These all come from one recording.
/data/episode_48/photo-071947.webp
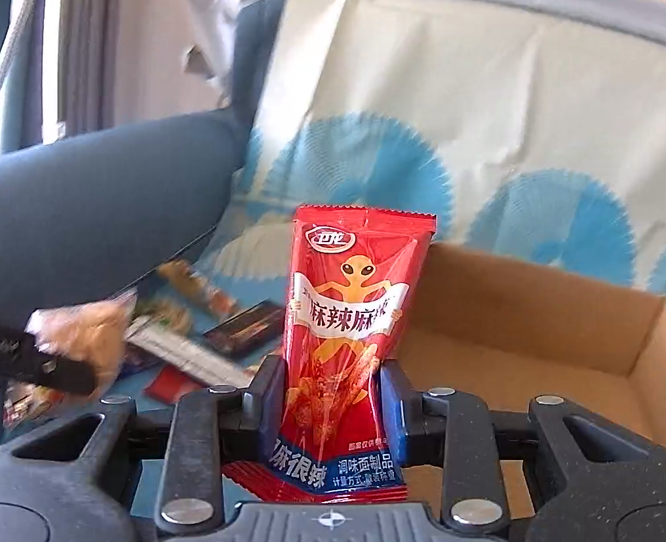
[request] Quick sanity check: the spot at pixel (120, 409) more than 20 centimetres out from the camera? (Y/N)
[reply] N.
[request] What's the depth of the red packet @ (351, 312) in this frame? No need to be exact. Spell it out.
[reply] Sixteen centimetres.
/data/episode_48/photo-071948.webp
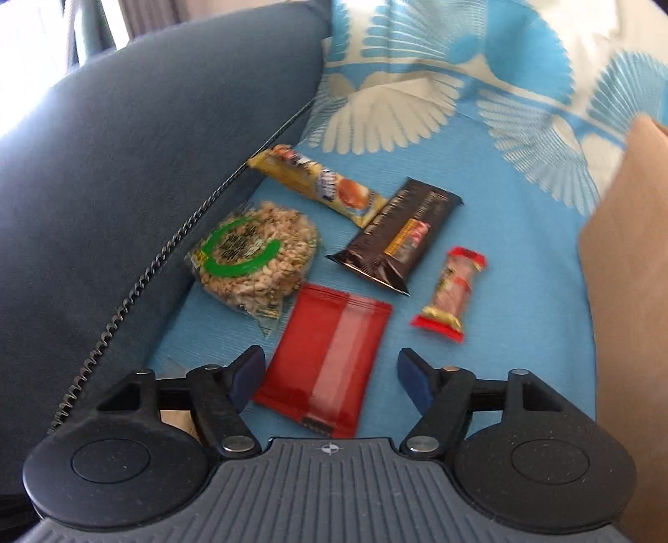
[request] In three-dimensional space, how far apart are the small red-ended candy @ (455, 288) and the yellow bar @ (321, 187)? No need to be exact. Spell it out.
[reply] Twelve centimetres.
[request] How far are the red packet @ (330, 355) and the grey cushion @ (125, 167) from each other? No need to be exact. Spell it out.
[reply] Fifteen centimetres.
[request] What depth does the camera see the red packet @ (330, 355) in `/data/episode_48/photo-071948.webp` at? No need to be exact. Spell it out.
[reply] Sixteen centimetres.
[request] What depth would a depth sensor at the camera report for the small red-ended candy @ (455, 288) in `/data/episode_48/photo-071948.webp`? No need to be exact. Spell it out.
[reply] Eighteen centimetres.
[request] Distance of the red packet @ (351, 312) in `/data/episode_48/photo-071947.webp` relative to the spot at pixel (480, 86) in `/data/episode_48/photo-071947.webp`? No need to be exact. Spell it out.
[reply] Sixty-two centimetres.
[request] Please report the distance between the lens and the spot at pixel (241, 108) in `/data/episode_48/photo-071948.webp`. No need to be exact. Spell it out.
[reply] Twenty-one centimetres.
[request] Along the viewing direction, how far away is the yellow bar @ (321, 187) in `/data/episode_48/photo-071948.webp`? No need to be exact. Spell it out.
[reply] Twenty-three centimetres.
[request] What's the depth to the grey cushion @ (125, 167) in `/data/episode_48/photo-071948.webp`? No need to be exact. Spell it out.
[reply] Fourteen centimetres.
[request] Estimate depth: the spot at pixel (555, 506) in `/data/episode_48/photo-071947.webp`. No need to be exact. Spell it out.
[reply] Six centimetres.
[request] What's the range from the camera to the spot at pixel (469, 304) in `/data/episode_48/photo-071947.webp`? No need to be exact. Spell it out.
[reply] Forty-eight centimetres.
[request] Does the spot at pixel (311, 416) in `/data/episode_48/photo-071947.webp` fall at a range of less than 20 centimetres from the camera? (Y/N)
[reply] Y.
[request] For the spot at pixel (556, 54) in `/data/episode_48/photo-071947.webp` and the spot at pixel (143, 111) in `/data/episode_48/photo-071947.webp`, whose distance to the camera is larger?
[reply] The spot at pixel (143, 111) in `/data/episode_48/photo-071947.webp`.
